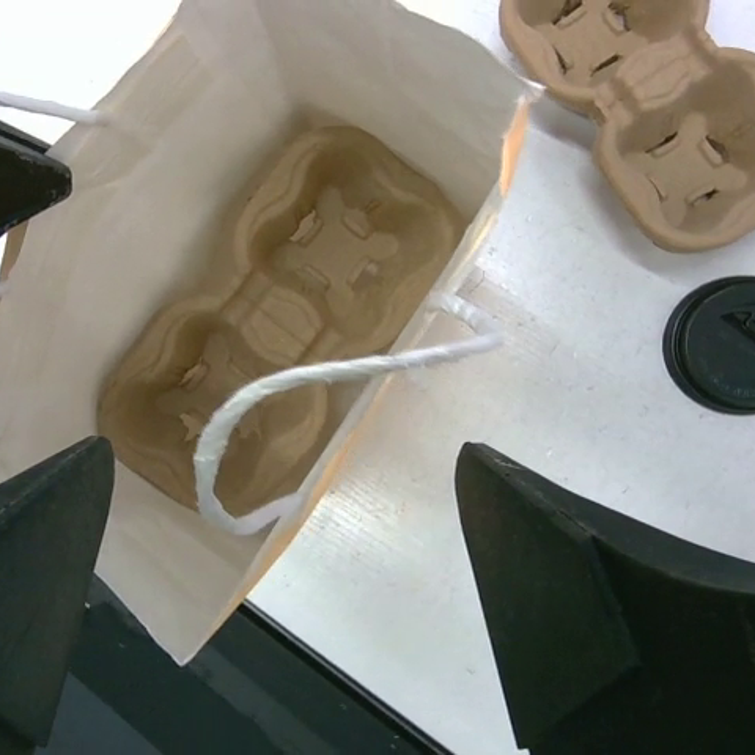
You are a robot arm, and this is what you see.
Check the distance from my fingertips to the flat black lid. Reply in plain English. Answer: roughly 14.8 inches
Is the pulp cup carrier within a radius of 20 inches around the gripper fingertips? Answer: Yes.
